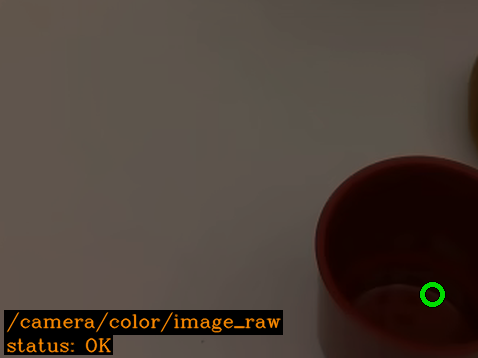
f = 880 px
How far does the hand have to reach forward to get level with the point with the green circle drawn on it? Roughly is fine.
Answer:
approx. 23 centimeters
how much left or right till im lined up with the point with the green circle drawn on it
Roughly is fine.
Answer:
8 centimeters to the right
